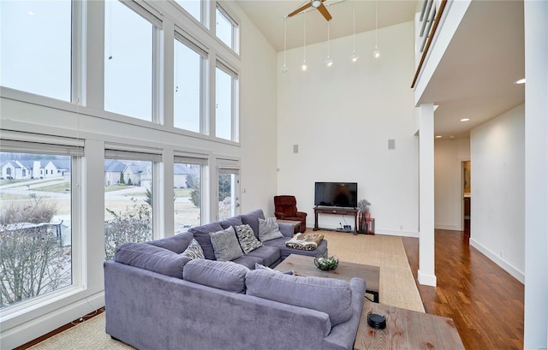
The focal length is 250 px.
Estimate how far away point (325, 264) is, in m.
2.939
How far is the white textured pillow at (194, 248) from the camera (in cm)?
279.3
